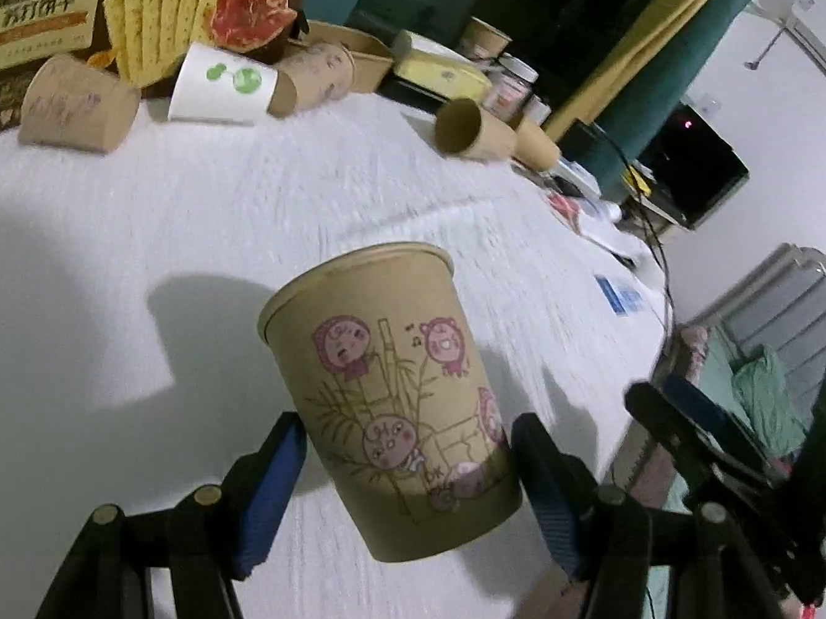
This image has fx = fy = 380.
Question: need width of the brown cup at pixel (x=371, y=343)
(a) 3 inches
(b) 9 inches
(c) 2 inches
(d) 5 inches
Answer: (c)

Question: Okay, the white woven cloth at pixel (x=93, y=362) versus the white cup at pixel (x=220, y=86): which one's closer to the camera?
(a) the white woven cloth
(b) the white cup
Answer: (a)

Question: Quick one: depth of the brown cup at pixel (x=371, y=343)? A rough figure will do.
Answer: 4 inches.

